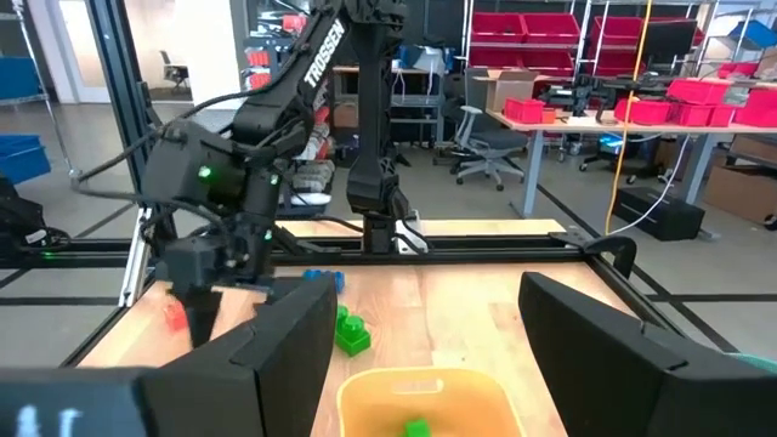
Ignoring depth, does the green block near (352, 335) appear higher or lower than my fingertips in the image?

The green block near (352, 335) is lower in the image.

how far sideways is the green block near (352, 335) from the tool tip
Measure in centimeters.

Taken left-right from the claw, the green block near (352, 335) is located 5.6 centimeters to the left.

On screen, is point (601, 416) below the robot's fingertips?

Yes.

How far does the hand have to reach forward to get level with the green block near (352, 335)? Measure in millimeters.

Depth-wise, along the approach, the green block near (352, 335) lies in front of the fingers by 292 millimeters.

